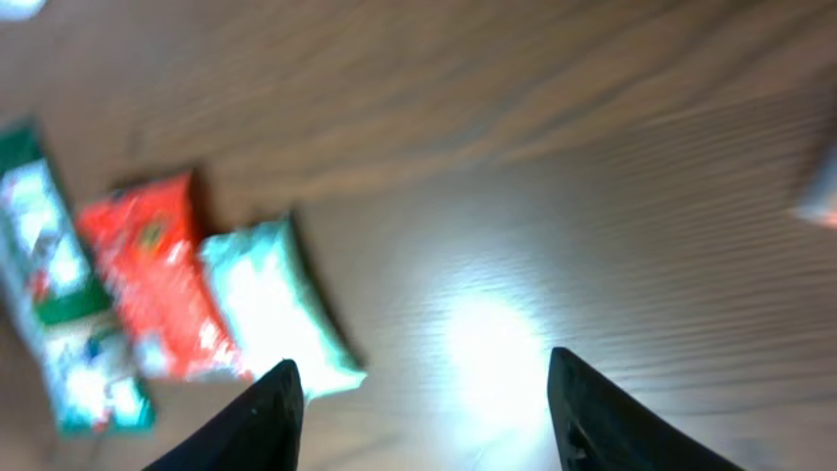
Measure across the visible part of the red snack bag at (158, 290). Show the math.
Actual span ≈ 15.1 cm
Endpoints: (131, 190), (183, 378)
Span in pixels = sqrt((183 - 131)^2 + (378 - 190)^2) = 195 px
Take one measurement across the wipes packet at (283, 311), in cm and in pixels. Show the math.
Actual span ≈ 6.8 cm
Endpoints: (234, 336), (318, 294)
Span in pixels = sqrt((318 - 234)^2 + (336 - 294)^2) = 94 px
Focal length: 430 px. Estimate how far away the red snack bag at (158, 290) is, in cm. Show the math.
Depth = focal length * actual span / span in pixels = 430 * 15.1 / 195 = 33.3 cm
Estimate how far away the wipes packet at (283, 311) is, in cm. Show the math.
Depth = focal length * actual span / span in pixels = 430 * 6.8 / 94 = 31.1 cm
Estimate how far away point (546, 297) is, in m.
0.250
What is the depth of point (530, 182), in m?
0.235
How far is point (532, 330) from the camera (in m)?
0.258
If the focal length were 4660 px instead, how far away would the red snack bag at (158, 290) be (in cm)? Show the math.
Depth = focal length * actual span / span in pixels = 4660 * 15.1 / 195 = 360.9 cm
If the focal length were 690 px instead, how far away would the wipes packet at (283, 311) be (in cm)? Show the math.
Depth = focal length * actual span / span in pixels = 690 * 6.8 / 94 = 49.9 cm
